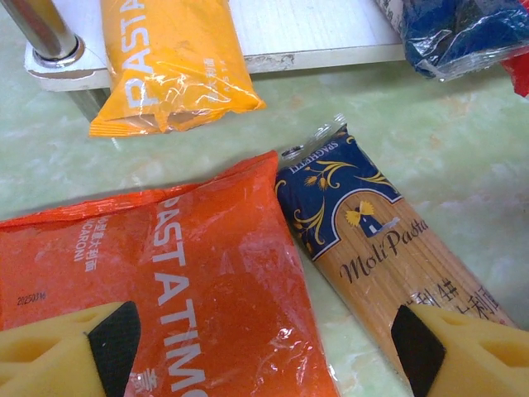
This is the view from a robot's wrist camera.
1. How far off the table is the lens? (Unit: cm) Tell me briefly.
The camera is at 22.0 cm.
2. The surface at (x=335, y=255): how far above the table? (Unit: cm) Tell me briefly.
It's 3.4 cm up.
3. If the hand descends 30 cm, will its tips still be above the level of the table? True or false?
false
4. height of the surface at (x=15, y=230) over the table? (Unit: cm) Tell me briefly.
Its height is 3.1 cm.
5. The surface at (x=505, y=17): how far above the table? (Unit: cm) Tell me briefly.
Its height is 10.3 cm.
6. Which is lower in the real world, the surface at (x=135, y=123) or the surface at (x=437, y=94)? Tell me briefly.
The surface at (x=437, y=94) is lower.
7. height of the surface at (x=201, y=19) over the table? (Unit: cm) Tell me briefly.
It's 9.3 cm up.
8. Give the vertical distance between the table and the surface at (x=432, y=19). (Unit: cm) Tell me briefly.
Its height is 9.4 cm.
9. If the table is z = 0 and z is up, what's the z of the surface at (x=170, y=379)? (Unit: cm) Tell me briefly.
Its height is 5.4 cm.
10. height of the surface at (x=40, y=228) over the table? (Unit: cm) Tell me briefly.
It's 3.4 cm up.
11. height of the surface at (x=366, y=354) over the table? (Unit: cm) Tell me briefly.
Its height is 0.0 cm.
